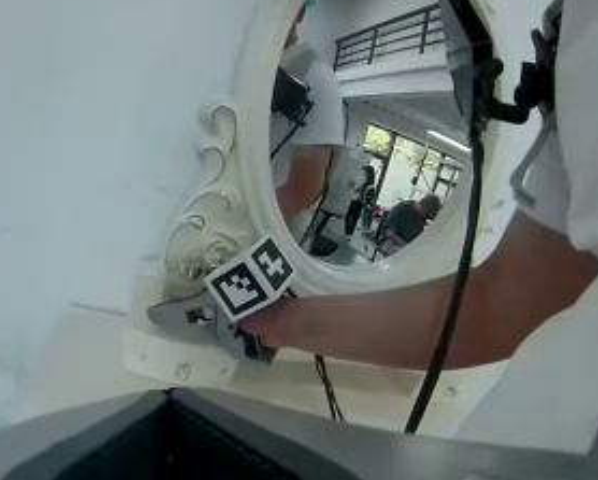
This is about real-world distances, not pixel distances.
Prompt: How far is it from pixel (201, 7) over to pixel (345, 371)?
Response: In the real scene, pixel (201, 7) and pixel (345, 371) are separated by 0.699 meters, point to point.

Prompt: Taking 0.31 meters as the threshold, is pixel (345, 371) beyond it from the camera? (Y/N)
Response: Y.

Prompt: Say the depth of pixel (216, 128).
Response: The distance from the camera to pixel (216, 128) comes out to 0.454 meters.

